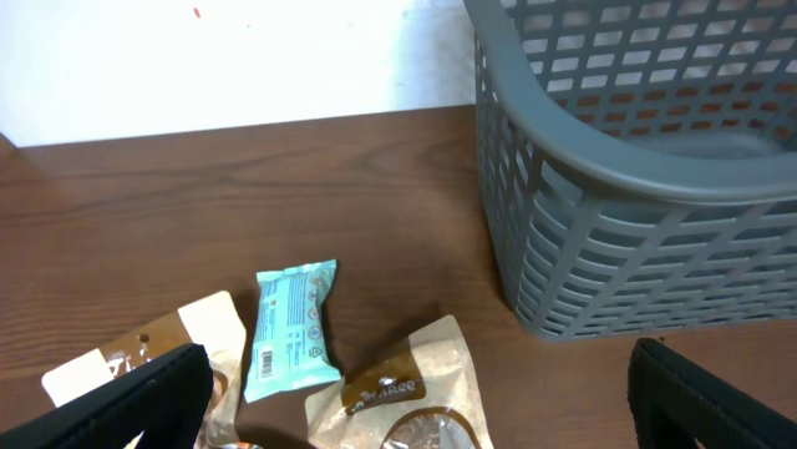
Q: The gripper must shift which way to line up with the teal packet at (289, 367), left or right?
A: Left!
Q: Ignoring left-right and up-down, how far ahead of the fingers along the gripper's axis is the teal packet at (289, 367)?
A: Around 19 centimetres to go.
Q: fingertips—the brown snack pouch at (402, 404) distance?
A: 25 centimetres away.
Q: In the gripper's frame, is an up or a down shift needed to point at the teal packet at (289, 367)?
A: You'd move down.
